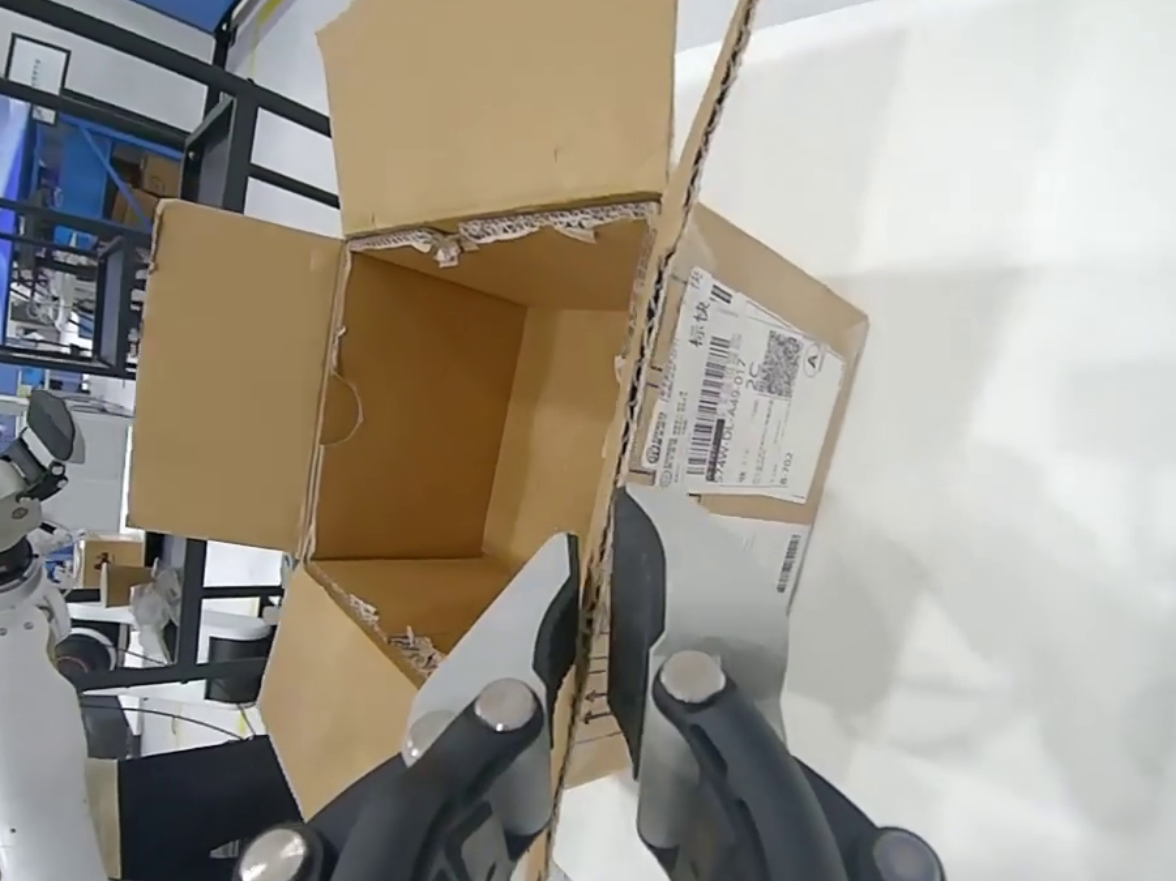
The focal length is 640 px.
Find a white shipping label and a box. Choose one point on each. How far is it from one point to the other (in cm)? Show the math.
White shipping label: at (749, 392), depth ~ 25.7 cm
Box: at (424, 392), depth ~ 48.6 cm
Offset across the image ~ 20.6 cm
Depth offset = 48.6 - 25.7 = 22.9 cm
Distance = sqrt(offset across the image**2 + depth offset**2) = sqrt(20.6**2 + 22.9**2) = 30.8 cm
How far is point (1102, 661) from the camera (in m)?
0.245
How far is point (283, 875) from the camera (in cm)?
6.7
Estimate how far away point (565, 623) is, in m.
0.106
